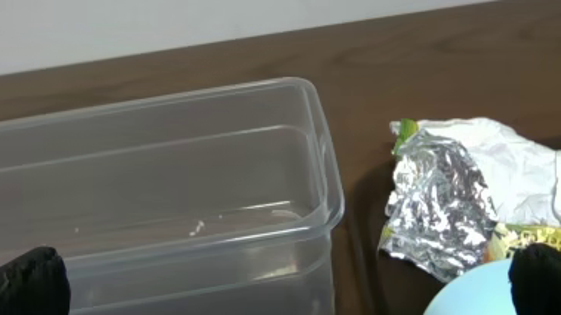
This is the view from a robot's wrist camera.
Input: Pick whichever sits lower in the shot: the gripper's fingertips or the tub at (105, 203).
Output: The gripper's fingertips are lower in the shot.
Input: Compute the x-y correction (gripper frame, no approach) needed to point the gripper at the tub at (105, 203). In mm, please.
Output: You'd move 130 mm to the left and 145 mm down.
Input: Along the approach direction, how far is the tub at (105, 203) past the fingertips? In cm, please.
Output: 20.6 cm along the approach axis.
